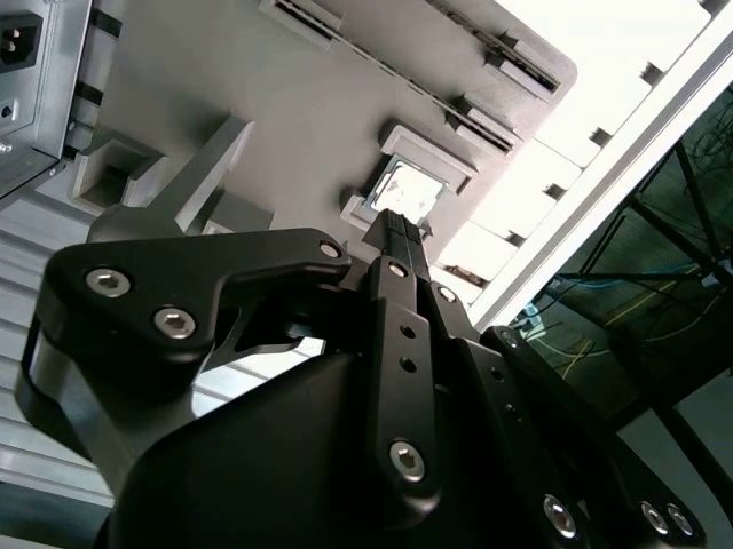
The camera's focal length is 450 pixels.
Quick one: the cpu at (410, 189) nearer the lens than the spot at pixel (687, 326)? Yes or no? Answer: yes
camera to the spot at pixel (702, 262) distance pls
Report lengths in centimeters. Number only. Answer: 94.7
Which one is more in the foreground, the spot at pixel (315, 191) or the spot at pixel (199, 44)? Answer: spot at pixel (199, 44)
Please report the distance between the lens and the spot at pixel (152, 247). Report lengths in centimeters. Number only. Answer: 8.4
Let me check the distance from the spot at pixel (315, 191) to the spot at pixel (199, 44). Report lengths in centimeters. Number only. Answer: 9.9
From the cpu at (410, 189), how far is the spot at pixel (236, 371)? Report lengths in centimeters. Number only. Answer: 21.1
